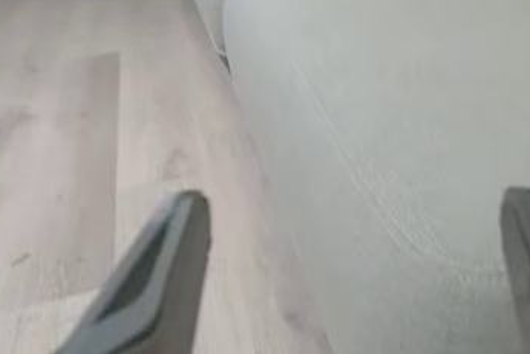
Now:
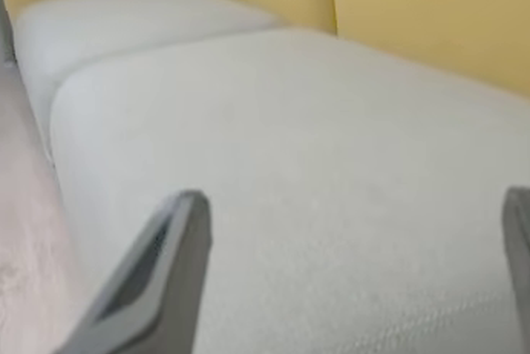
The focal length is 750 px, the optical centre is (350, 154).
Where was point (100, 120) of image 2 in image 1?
[284, 10]
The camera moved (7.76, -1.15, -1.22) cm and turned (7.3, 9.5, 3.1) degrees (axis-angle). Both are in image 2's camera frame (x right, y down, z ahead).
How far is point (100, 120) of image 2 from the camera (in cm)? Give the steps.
Match in image 1: (284, 10)
Lens distortion: small
With the camera's turn undone = (284, 10) rotated by (-7.3, -9.5, -3.1) degrees = (152, 112)
Parallax in x = 152 - 100 = 52 px
Pixels from centre = 152 - 350 = -198 px
Depth = (focal length * move right - pixels from centre * move ahead) / parallax = (750 * 7.76 - (-198) * (-1.22)) / 52 = (5820 - 241.56) / 52 = 5578.44 / 52 = 107.3 cm
